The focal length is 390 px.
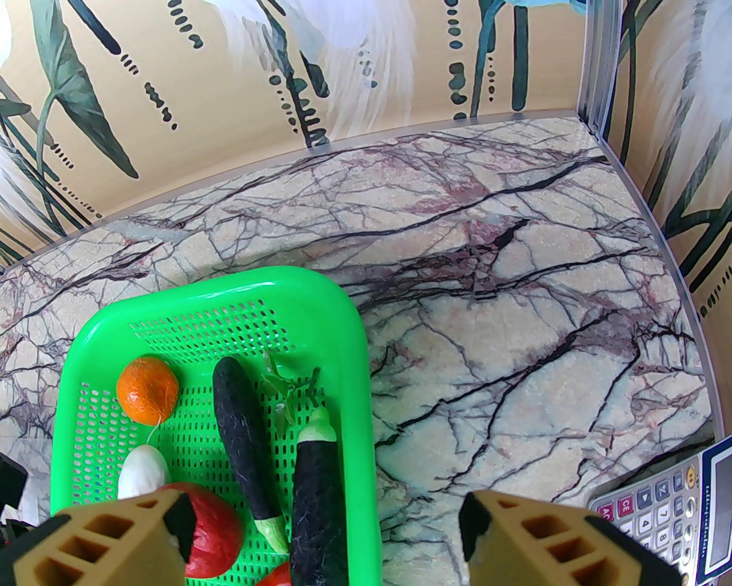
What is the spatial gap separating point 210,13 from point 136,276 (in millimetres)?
329

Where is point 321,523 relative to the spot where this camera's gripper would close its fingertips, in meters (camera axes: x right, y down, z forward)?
(-0.008, 0.096, 0.123)

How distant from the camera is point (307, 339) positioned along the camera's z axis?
29.7cm

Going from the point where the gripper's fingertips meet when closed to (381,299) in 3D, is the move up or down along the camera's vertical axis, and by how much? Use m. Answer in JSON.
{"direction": "up", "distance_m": 0.047}

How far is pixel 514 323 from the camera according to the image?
0.965ft

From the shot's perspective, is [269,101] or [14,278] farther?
[14,278]

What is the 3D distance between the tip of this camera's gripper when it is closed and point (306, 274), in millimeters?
174

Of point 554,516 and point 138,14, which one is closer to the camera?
point 554,516

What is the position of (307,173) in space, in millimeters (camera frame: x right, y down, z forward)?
(-27, -145, 441)

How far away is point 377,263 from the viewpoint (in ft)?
1.171

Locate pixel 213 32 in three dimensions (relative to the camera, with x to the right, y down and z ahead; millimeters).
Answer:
(-127, -287, 326)

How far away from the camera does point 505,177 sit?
1.200 feet

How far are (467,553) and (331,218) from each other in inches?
13.88

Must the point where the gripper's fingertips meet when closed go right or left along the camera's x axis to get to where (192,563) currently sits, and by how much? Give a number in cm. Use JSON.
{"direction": "left", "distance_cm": 9.8}

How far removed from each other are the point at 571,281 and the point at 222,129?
0.437 metres

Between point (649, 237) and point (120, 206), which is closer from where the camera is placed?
point (649, 237)

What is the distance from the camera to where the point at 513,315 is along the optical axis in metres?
0.297

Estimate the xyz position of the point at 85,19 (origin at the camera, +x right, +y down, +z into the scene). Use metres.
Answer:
(-0.277, -0.313, 0.266)

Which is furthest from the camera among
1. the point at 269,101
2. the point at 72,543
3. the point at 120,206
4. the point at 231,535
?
the point at 120,206

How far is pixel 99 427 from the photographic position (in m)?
0.286

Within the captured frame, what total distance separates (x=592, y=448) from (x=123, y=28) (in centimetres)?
60.8

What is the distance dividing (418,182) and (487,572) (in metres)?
0.379

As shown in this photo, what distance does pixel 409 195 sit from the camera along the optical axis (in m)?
0.385

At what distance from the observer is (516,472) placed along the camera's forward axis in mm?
238

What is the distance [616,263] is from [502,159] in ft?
0.566

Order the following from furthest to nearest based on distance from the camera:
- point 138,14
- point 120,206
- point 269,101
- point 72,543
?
point 120,206 > point 269,101 > point 138,14 > point 72,543

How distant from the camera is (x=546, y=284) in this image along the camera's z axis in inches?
11.84
